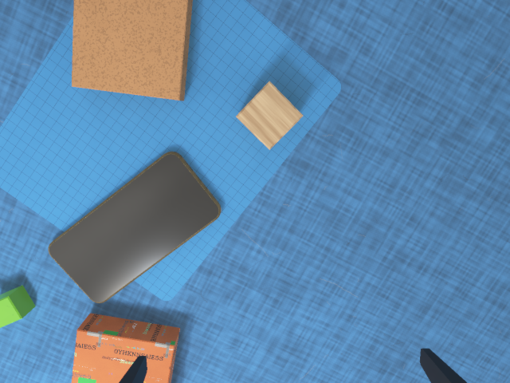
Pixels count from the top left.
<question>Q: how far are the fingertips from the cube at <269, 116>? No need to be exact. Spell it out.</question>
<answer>twenty-two centimetres</answer>
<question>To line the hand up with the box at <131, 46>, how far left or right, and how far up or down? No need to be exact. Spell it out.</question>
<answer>eleven centimetres to the left / thirteen centimetres up</answer>
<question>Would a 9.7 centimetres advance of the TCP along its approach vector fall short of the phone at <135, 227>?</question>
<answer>yes</answer>
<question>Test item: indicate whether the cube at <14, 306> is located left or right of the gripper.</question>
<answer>left</answer>
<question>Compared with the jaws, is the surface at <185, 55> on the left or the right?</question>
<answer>left</answer>
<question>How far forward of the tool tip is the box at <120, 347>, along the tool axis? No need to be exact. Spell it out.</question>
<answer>twenty-two centimetres</answer>
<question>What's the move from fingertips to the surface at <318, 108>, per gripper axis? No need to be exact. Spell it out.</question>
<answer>five centimetres to the right / eight centimetres up / twenty-five centimetres forward</answer>
